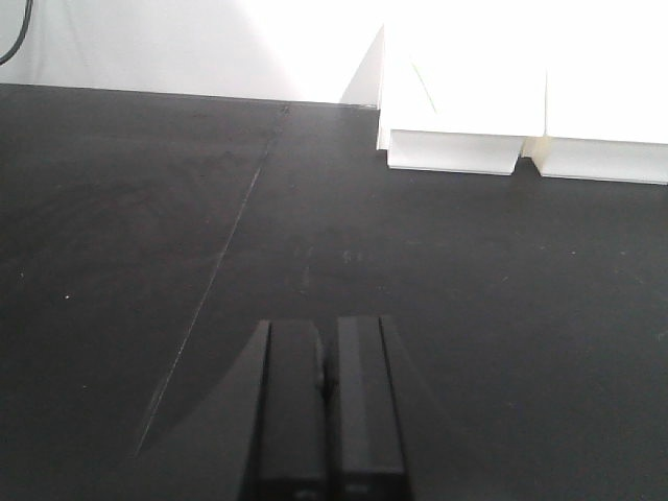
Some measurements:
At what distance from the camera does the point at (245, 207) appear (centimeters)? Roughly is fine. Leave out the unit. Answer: 47
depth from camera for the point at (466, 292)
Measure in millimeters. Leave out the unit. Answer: 379
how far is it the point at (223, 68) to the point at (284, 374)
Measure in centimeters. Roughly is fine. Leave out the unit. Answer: 68
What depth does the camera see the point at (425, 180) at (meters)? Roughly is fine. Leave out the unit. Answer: 0.52
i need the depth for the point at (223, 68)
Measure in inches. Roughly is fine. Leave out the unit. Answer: 28
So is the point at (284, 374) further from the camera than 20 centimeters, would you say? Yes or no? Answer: no
